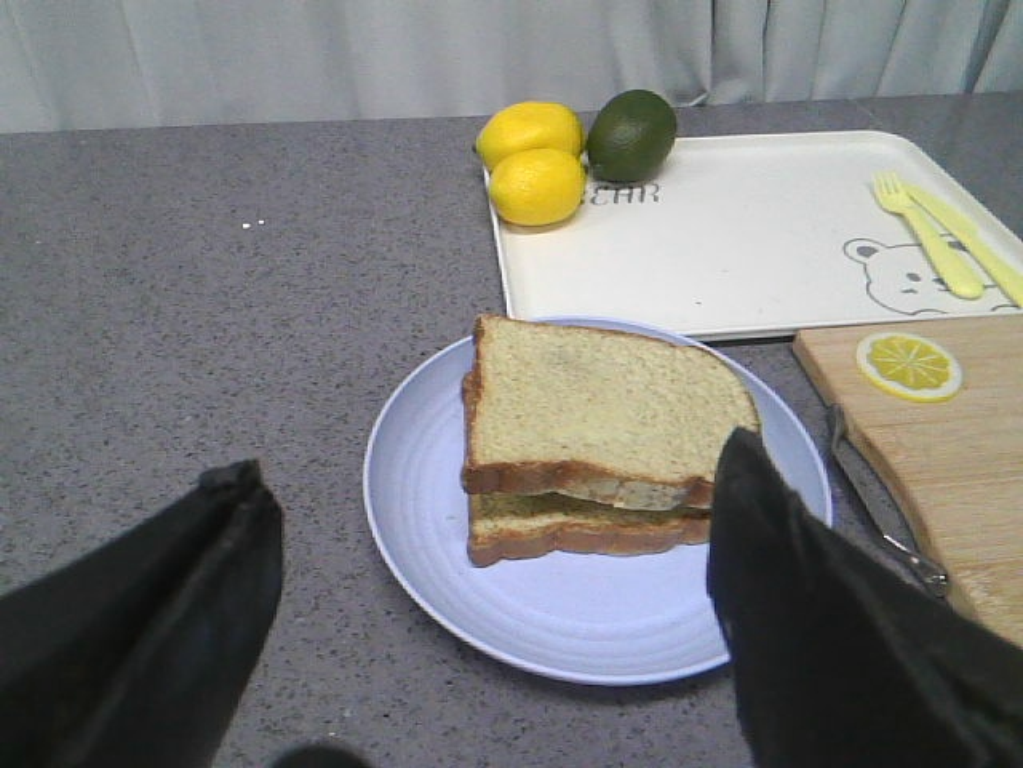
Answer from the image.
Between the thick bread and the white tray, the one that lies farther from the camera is the white tray.
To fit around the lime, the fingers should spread 68 mm.
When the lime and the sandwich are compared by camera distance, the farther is the lime.
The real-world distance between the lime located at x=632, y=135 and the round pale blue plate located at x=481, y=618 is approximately 407 mm.
